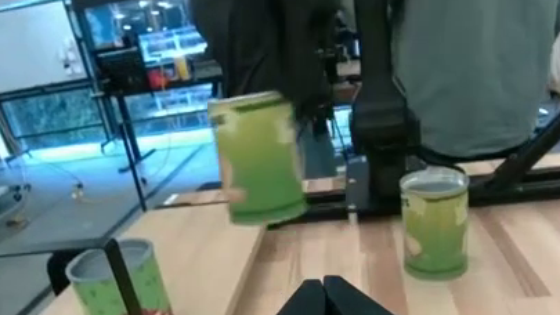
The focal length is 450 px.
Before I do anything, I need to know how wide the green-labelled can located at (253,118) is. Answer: 0.063 m
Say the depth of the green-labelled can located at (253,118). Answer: 0.336 m
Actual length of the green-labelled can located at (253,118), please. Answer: 0.100 m
